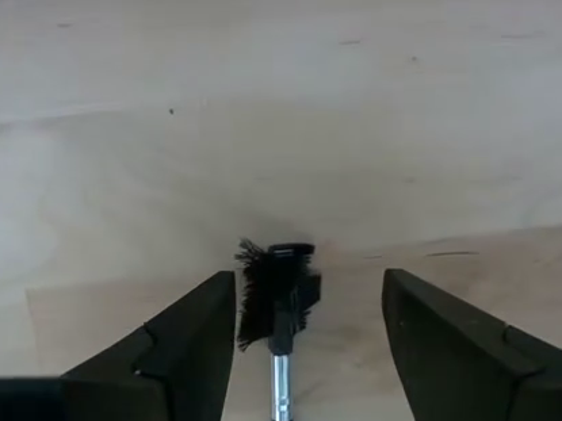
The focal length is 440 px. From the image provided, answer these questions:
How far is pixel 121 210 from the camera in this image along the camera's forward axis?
0.113 meters

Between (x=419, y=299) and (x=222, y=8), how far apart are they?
8.1 centimetres

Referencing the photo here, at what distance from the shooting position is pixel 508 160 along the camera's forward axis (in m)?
0.117

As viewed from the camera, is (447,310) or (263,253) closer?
(447,310)

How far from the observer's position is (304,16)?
108 mm

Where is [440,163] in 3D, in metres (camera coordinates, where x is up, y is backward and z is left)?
(0.012, -0.116, -0.042)

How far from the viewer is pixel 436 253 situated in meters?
0.120

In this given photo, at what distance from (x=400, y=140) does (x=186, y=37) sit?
0.060 metres

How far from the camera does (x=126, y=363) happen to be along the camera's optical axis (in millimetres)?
61

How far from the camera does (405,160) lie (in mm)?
115

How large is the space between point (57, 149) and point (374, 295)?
0.300 feet

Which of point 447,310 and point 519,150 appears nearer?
point 447,310

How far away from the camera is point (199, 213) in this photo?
0.374ft

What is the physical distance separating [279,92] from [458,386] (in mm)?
76

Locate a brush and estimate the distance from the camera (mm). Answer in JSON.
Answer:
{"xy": [276, 322], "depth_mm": 116}

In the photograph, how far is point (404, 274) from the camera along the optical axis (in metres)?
0.103

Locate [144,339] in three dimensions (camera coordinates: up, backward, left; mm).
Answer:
(-20, -68, 22)
